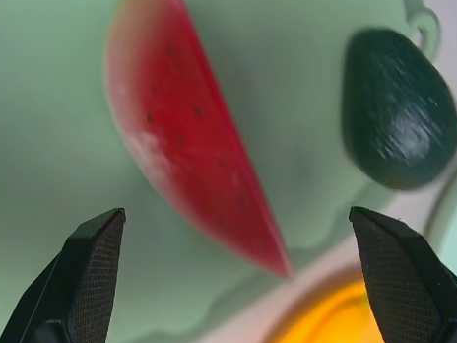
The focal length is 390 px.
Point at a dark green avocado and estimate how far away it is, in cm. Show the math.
Location: (401, 121)
Endpoints: (401, 34), (401, 189)
Size in the image = 189 - 34 = 155 px
Actual size ≈ 8.6 cm
Depth = focal length × actual size / size in the image = 390 × 8.6 / 155 = 21.6 cm
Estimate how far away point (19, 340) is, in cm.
7.3
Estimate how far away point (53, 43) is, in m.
0.152
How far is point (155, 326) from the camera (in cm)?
21.0
